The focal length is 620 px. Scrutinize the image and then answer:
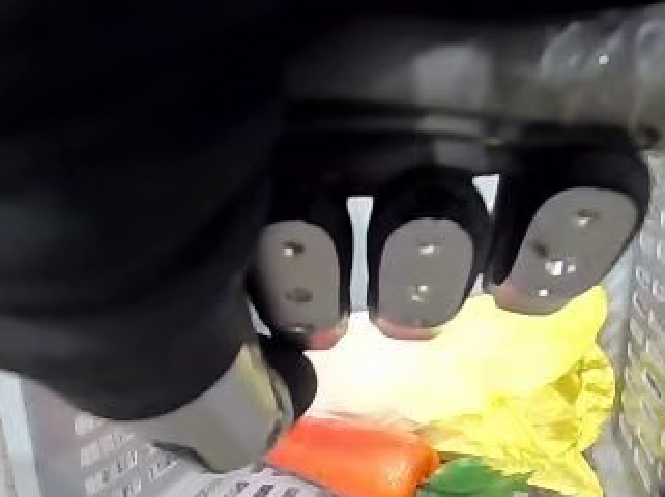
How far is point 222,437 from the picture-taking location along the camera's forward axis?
101mm

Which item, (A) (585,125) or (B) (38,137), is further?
(A) (585,125)

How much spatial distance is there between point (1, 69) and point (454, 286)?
0.07 meters

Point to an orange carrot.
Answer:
[357,462]

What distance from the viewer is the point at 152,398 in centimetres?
8.3

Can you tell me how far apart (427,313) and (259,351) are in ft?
0.10

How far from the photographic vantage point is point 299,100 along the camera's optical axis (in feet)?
0.26

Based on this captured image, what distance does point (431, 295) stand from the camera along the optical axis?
10.3cm

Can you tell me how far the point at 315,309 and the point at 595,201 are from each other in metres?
0.05

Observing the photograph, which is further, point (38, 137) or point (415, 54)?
point (415, 54)

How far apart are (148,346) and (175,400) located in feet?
0.05

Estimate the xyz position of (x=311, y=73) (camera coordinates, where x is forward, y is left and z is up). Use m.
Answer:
(0.076, 0.002, 0.019)

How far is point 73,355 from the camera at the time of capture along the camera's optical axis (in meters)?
0.07

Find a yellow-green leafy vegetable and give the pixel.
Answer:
(523, 396)

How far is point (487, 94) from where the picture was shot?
3.06 inches

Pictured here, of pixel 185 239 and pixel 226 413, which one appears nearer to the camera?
pixel 185 239

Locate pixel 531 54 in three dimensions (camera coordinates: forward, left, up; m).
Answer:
(0.076, -0.022, 0.021)

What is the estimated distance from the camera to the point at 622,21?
0.07 metres

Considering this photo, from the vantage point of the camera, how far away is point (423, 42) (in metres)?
0.08
